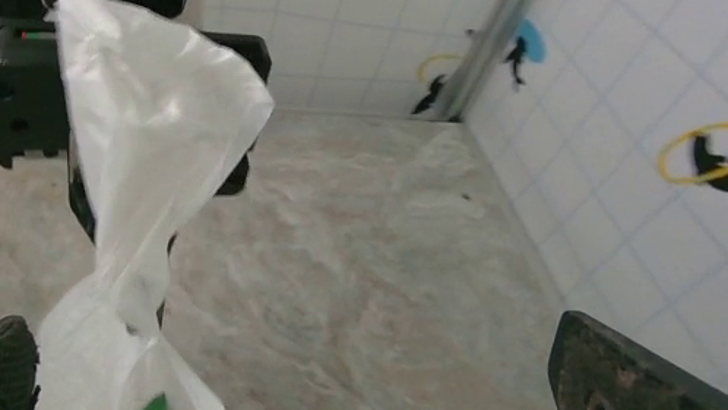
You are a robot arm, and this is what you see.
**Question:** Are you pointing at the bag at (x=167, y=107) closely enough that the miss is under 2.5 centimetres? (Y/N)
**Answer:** N

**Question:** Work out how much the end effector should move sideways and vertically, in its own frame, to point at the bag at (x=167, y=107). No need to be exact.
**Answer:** left: 2 centimetres and up: 3 centimetres

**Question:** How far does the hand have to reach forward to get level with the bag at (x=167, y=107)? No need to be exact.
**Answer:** 3 centimetres

